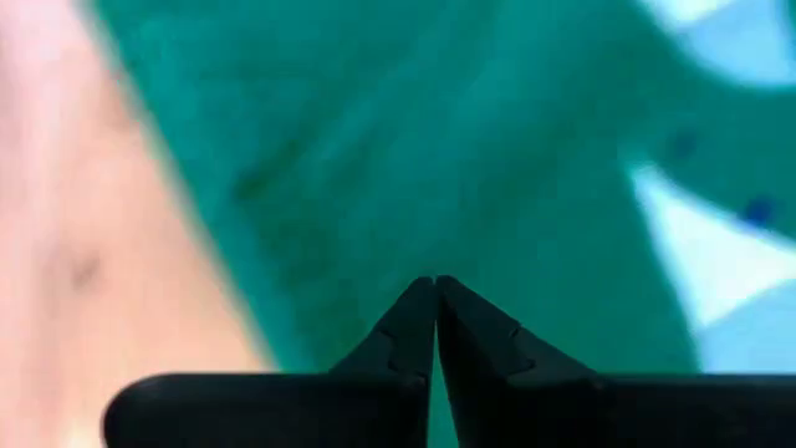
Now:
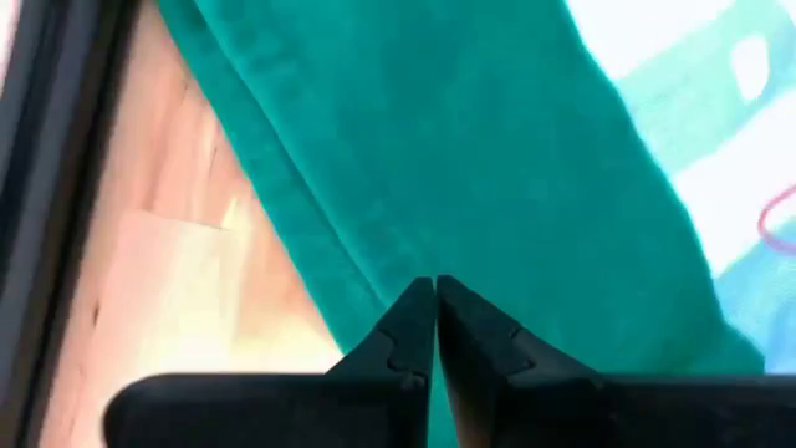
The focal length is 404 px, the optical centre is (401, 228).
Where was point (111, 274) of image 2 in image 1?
out of view
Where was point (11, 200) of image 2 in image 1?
out of view
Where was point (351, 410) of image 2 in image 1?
on the gripper
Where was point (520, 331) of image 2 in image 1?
on the gripper
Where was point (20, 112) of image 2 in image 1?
out of view
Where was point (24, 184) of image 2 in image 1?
out of view
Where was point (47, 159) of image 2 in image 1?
out of view
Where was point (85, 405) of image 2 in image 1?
out of view
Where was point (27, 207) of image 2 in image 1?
out of view
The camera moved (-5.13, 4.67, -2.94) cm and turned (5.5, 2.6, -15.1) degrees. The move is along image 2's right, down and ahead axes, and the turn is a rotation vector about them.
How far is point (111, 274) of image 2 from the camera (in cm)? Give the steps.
Match in image 1: out of view, so can't triangulate
Depth ~ 13.5 cm
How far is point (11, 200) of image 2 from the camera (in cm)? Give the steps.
Match in image 1: out of view, so can't triangulate
Depth ~ 12.3 cm
